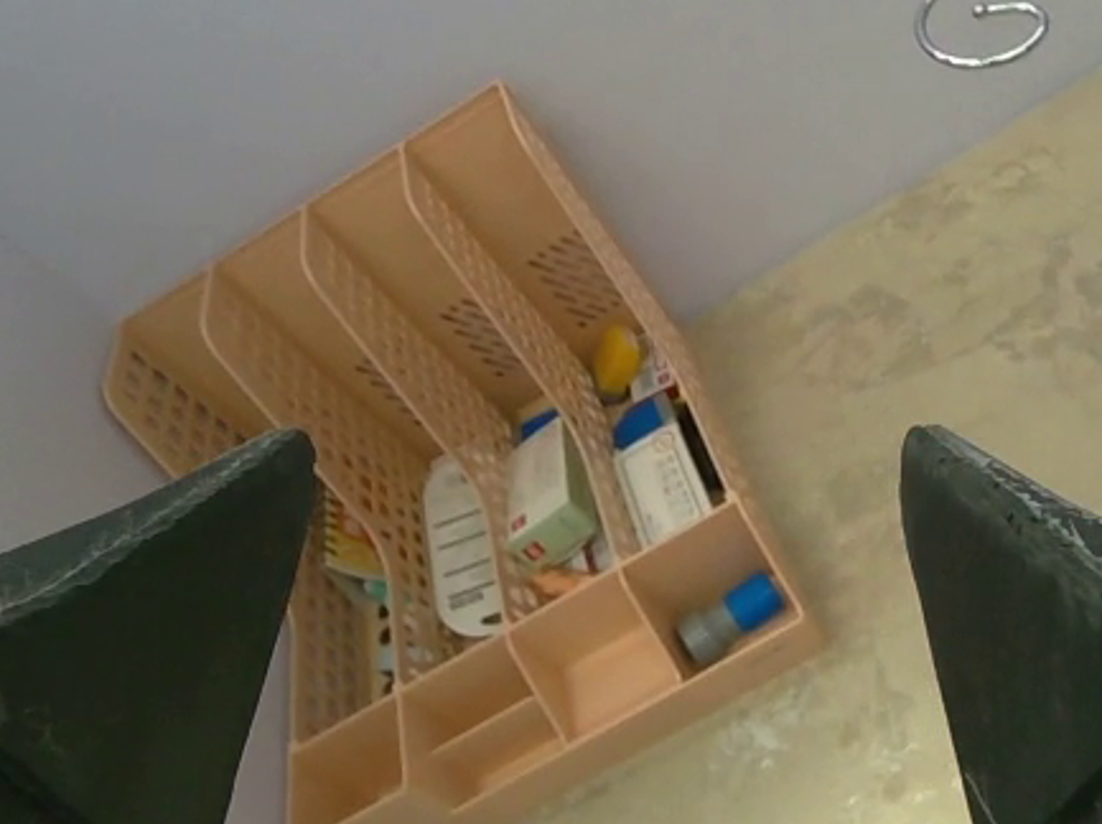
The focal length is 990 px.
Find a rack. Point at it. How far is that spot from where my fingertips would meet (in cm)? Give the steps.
Where the fingertips would meet: pixel (604, 450), depth ≈ 14.8 cm
Rack: pixel (439, 293), depth ≈ 74.9 cm
Forward = object depth - fingertip depth = 74.9 - 14.8 = 60.1 cm
Right of the fingertips ≈ -15.8 cm
Down from the fingertips ≈ -1.7 cm
Total distance = √(forward² + right² + down²) = √(60.1² + (-15.8)² + (-1.7)²) = 62.2 cm
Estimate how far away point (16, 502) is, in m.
0.536
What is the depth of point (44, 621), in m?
0.082
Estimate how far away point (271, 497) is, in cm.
13.2
